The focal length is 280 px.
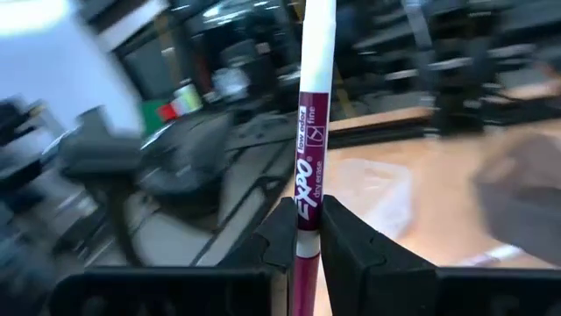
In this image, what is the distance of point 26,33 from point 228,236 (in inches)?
133.94

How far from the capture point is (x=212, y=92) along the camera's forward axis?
103.38 inches

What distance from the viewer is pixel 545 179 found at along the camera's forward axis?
1.279ft

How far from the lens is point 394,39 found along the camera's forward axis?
1.002 metres

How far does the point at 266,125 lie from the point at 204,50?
49.73 inches

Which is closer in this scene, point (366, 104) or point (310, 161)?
point (310, 161)

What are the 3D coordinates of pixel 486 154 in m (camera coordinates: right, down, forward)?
(0.363, -0.012, 0.501)

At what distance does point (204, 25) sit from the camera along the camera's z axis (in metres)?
3.571

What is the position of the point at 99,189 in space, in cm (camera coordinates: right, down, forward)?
(-16.2, 2.5, 25.0)

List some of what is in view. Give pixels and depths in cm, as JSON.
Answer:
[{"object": "thin dry-erase marker", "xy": [311, 132], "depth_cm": 9.2}]

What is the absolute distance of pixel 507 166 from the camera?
1.244 feet

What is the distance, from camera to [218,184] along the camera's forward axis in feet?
0.843

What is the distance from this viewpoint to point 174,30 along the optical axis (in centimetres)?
374.6

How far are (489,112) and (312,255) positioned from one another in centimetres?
62.5

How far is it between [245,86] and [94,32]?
3026mm

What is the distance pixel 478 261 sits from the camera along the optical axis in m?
0.340

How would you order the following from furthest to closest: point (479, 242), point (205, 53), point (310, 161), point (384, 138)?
1. point (205, 53)
2. point (384, 138)
3. point (479, 242)
4. point (310, 161)

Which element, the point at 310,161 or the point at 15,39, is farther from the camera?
the point at 15,39
